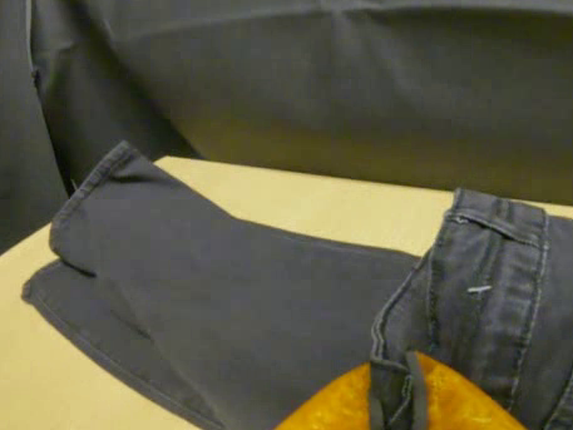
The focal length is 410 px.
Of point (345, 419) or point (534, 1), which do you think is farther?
point (534, 1)

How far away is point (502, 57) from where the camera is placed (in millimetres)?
269

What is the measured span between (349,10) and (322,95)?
0.102 m

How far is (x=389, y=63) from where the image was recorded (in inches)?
12.96

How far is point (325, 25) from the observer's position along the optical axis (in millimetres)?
341

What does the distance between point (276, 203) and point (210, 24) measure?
244 millimetres

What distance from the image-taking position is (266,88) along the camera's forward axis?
1.372 feet

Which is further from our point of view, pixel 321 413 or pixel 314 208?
pixel 314 208

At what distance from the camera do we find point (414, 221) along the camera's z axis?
33.7 centimetres

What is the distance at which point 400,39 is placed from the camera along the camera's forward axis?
1.017 feet

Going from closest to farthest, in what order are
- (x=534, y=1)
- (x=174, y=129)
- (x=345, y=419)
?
(x=345, y=419) → (x=534, y=1) → (x=174, y=129)

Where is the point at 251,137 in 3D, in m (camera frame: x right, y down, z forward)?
(-0.044, -0.103, 0.472)

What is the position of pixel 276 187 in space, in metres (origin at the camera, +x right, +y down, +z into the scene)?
(-0.012, -0.034, 0.443)

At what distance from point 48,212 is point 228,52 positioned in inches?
18.55

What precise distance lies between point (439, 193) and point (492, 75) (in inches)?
5.48

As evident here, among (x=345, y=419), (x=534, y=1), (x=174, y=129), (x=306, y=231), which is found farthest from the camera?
(x=174, y=129)

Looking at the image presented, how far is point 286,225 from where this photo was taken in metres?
0.372

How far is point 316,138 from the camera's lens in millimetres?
423

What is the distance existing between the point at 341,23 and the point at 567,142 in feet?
0.789

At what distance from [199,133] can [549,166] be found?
42.1 cm

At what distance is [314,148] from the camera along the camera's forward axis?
433mm

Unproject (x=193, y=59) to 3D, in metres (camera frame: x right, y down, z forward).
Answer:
(-0.123, -0.208, 0.449)
